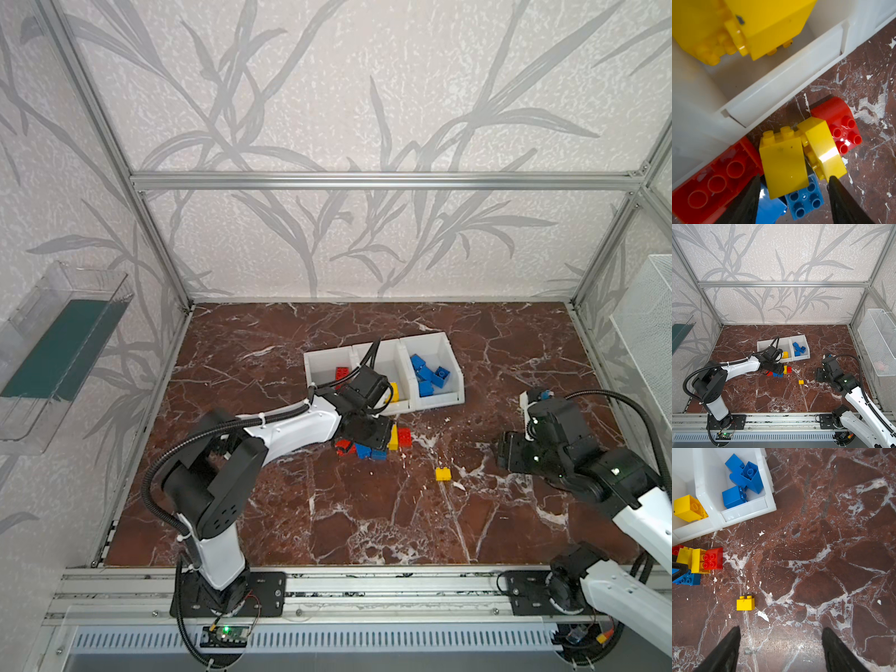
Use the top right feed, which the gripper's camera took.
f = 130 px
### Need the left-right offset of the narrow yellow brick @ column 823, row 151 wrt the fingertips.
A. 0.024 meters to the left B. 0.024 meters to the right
B

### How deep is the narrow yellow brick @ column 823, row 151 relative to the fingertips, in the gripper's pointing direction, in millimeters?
16 millimeters.

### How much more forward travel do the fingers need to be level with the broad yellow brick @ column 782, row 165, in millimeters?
8 millimeters.

